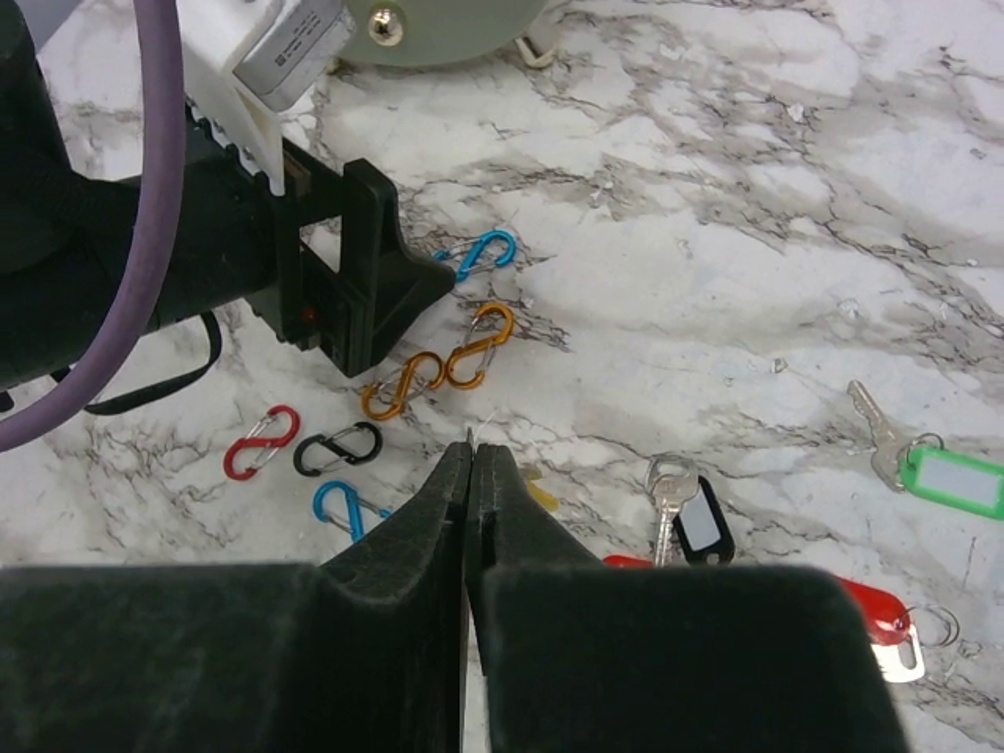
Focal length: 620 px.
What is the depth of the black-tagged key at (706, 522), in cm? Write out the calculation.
Physical size ≈ 2.3 cm
Edge pixels: (676, 535), (724, 515)
Apparent size = √((724 - 676)² + (535 - 515)²) = 52 px
Depth = focal length × physical size / apparent size = 620 × 2.3 / 52 = 27.4 cm
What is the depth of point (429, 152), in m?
0.391
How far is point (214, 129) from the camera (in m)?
0.227
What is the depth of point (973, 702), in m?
0.239
